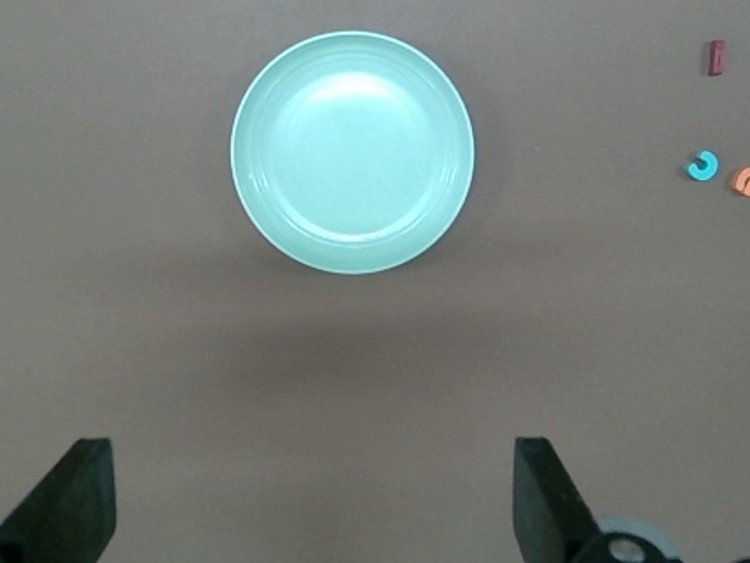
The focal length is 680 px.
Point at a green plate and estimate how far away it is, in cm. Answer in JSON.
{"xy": [350, 145], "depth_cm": 56.8}
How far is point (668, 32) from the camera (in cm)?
56.2
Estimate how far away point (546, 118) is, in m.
0.57
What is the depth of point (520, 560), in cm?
62.8
